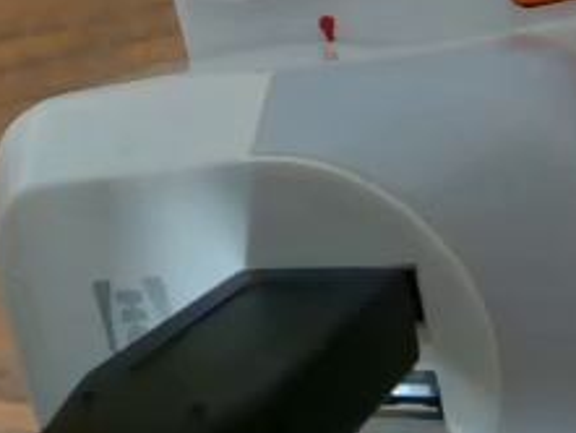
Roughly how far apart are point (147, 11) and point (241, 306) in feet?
0.29

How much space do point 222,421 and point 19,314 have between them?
49mm

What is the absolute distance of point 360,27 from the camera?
99mm

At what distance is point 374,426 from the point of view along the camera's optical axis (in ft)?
0.26

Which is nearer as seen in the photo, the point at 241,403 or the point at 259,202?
the point at 241,403

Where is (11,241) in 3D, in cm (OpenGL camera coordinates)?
(-2.9, -0.3, -9.0)

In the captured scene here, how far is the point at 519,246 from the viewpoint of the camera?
70 mm

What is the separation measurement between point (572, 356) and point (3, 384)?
0.15m

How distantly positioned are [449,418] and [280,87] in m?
0.03

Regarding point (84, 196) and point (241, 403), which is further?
point (84, 196)

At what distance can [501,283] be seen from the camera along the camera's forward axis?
7.0cm

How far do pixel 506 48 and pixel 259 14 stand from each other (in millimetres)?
36

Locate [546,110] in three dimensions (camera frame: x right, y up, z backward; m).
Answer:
(0.022, 0.009, -0.072)

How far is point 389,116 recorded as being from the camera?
7.3 centimetres

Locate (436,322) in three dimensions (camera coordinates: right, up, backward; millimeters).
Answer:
(12, -9, -71)

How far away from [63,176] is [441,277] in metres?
0.04

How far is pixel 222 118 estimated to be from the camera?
77mm

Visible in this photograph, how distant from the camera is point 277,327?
6.3 centimetres

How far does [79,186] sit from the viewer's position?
83mm

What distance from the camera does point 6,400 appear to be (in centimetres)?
19.3
